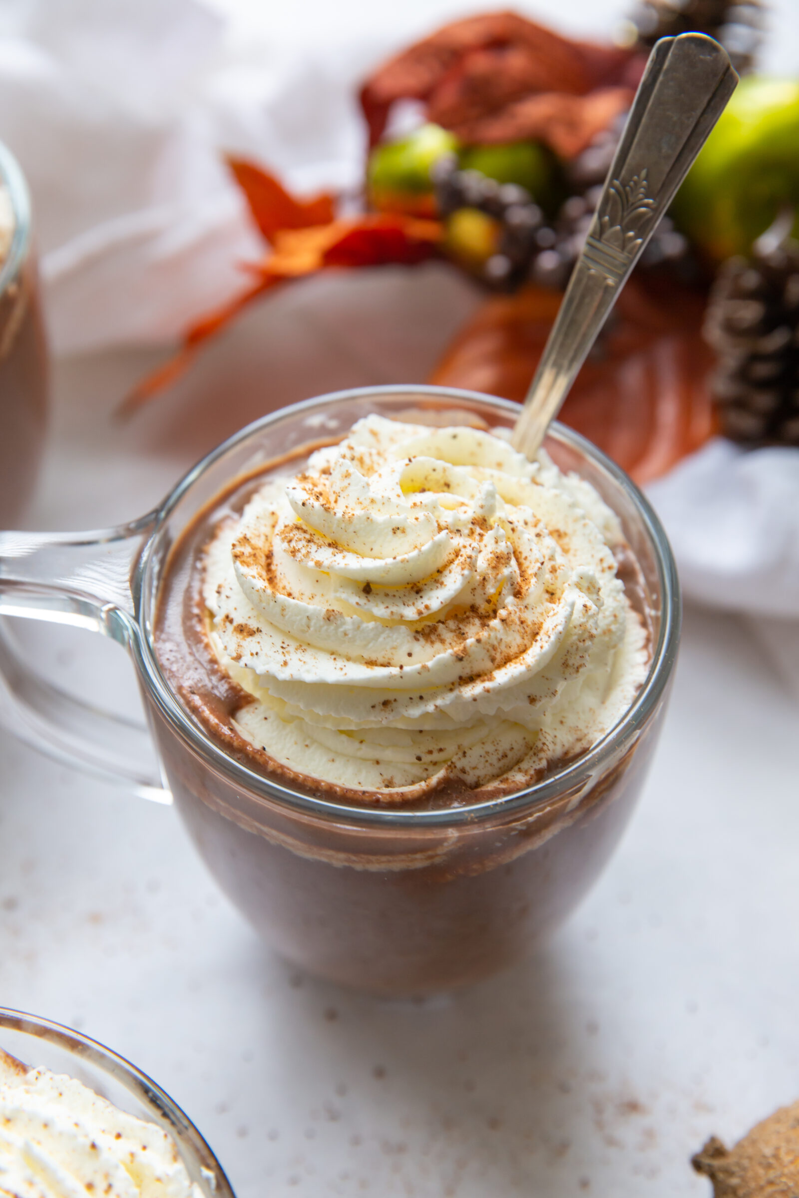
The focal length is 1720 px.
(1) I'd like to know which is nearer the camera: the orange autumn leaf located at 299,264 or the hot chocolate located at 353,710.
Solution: The hot chocolate.
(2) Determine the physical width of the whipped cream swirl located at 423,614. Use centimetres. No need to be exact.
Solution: 7 centimetres.
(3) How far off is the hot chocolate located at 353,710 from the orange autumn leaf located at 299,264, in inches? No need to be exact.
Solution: 7 inches.
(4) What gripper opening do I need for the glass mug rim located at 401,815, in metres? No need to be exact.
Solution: 0.09 metres.
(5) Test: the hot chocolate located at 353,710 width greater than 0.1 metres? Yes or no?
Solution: No.
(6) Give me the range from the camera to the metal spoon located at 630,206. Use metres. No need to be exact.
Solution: 0.29 metres.
